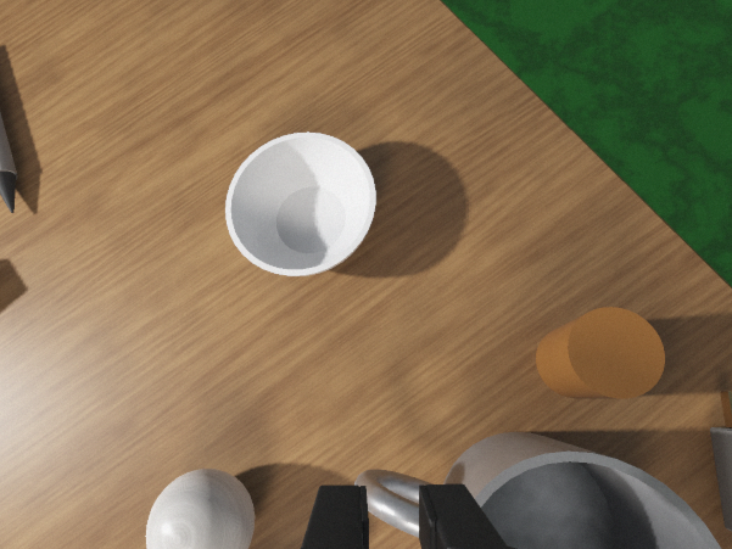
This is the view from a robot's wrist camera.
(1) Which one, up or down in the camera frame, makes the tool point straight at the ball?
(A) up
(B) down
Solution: B
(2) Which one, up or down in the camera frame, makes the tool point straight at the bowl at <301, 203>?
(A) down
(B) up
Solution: B
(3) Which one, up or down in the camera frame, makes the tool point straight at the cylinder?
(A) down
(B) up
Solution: B
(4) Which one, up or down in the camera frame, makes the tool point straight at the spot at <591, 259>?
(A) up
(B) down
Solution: A
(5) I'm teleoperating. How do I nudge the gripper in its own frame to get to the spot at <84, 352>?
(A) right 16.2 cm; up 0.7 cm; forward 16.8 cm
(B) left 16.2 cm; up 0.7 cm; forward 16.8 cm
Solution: B
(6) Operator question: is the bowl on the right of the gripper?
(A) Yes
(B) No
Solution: B
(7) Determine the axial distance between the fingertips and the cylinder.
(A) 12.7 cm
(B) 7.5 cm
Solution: B
